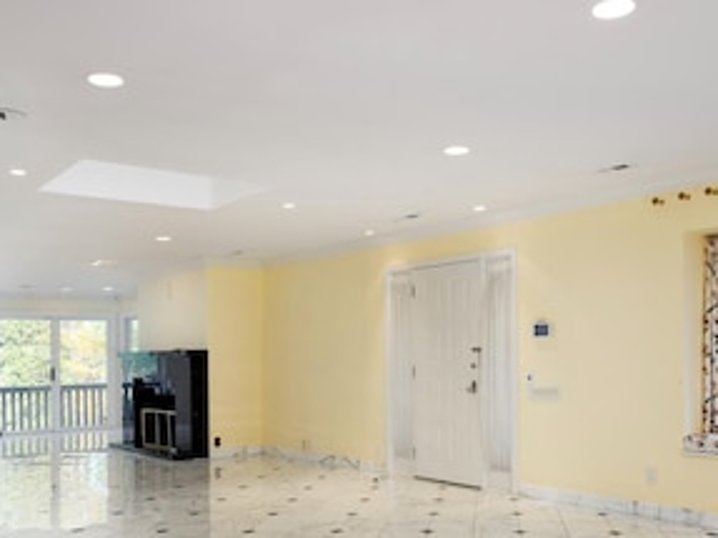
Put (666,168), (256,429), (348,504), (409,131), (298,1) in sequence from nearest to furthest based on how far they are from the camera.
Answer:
(298,1) < (409,131) < (666,168) < (348,504) < (256,429)

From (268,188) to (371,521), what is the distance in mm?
2943

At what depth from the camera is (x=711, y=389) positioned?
584 cm

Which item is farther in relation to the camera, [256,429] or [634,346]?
[256,429]

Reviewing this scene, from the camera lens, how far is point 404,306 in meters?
8.72

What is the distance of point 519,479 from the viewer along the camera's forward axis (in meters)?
7.08

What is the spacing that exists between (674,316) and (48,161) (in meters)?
4.88

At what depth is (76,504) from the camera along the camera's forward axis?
7.39m

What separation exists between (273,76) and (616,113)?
2.01m

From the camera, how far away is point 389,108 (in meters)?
4.42

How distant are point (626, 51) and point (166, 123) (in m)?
2.64

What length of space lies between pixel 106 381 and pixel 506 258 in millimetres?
10734

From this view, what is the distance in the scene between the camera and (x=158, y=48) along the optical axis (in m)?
3.61

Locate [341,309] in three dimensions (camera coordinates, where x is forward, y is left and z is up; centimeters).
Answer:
(955, 20, -55)

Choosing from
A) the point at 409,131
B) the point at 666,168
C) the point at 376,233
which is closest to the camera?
the point at 409,131

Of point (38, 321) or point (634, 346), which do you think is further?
point (38, 321)

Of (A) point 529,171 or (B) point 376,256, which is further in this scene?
(B) point 376,256

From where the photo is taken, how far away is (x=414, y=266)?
855 cm

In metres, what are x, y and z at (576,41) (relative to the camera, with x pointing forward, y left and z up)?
(3.49, -0.99, 1.00)

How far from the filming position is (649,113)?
4480 millimetres

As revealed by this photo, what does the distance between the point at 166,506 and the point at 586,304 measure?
4.38m

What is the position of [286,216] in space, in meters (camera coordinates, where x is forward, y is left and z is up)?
(7.65, 0.70, 0.48)

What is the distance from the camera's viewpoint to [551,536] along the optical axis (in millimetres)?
5502
